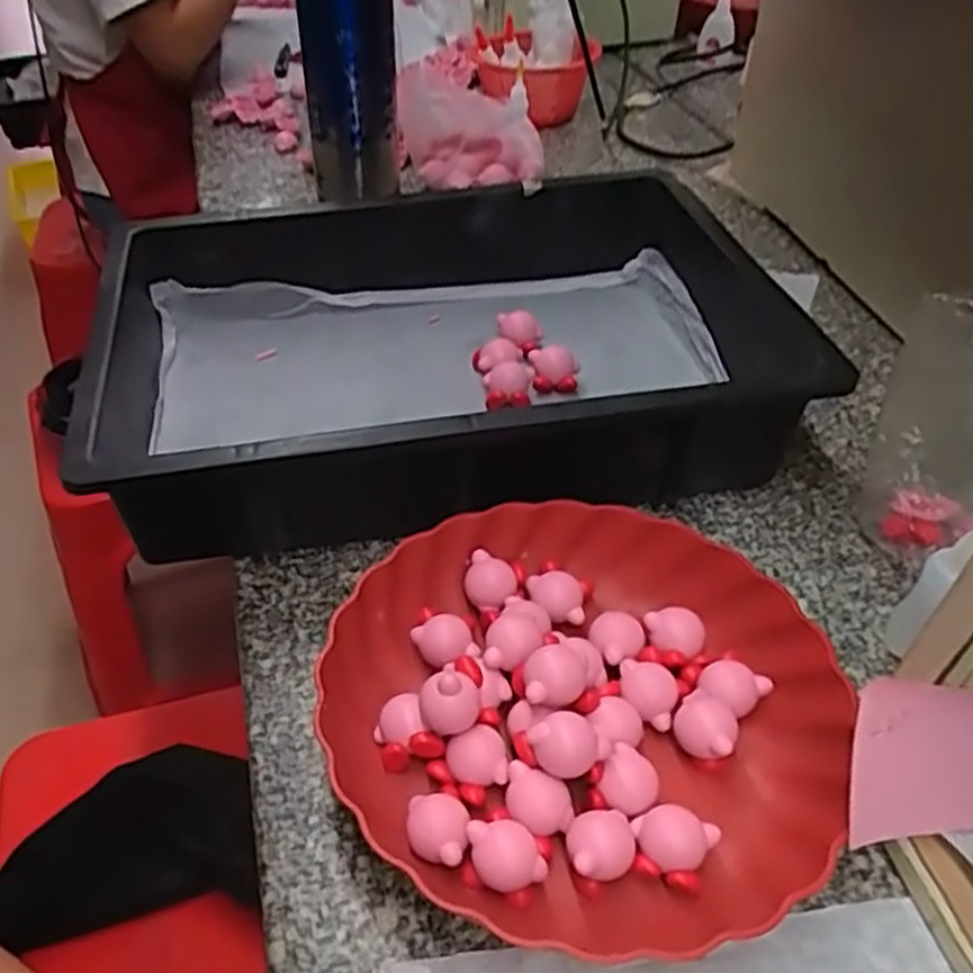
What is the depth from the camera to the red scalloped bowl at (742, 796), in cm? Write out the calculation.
Edge pixels: (313, 718), (857, 718)
Real size parallel to the image plane ≈ 26.4 cm
Apparent size = 857 - 313 = 544 px
Focal length ≈ 830 px
Distance from the camera = focal length × real size / apparent size = 830 × 26.4 / 544 = 40.3 cm
